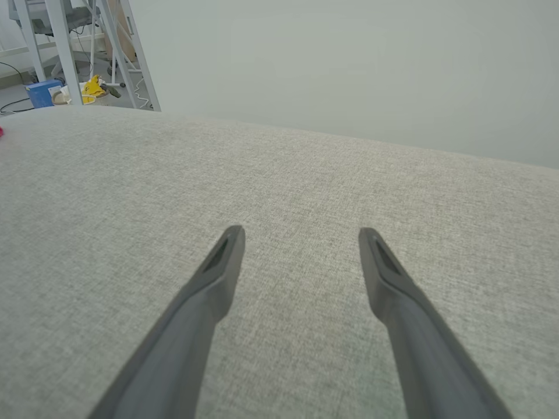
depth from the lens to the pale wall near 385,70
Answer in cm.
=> 43.1 centimetres
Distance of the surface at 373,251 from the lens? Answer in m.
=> 0.091 metres
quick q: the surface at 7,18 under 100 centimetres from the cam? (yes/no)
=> no
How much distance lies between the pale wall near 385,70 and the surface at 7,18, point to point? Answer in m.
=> 3.297 metres
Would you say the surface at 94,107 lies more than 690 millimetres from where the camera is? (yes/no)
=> no
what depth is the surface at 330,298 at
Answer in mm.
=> 120 millimetres
